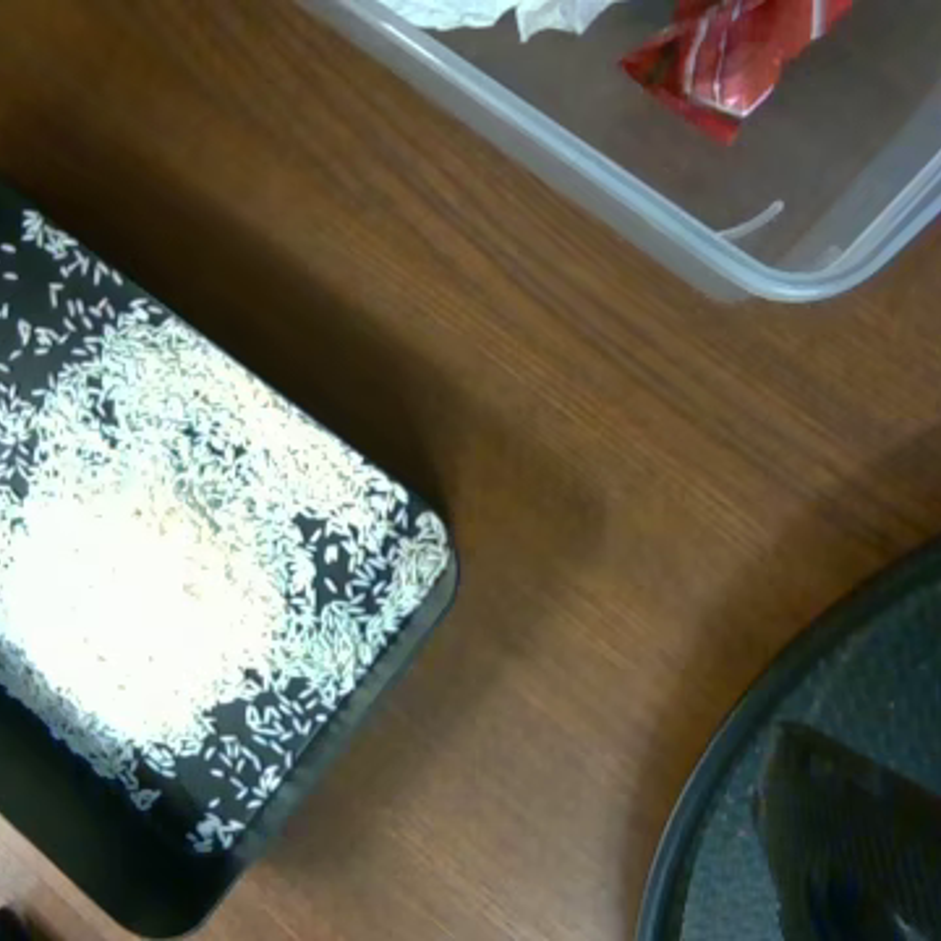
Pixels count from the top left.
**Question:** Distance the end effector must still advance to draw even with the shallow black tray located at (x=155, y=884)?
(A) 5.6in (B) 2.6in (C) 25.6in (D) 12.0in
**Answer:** (A)

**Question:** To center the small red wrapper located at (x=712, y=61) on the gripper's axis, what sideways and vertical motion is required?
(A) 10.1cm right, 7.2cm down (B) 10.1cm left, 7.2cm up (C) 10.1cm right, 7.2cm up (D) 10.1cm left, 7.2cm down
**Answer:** (C)

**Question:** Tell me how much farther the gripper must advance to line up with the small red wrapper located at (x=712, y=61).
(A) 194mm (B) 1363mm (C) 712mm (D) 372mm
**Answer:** (A)

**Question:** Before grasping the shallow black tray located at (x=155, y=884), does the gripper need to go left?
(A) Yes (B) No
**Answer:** (A)

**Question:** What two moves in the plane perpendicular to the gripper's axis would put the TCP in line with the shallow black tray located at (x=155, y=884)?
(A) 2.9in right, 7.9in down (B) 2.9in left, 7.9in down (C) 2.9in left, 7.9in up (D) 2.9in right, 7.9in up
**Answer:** (B)

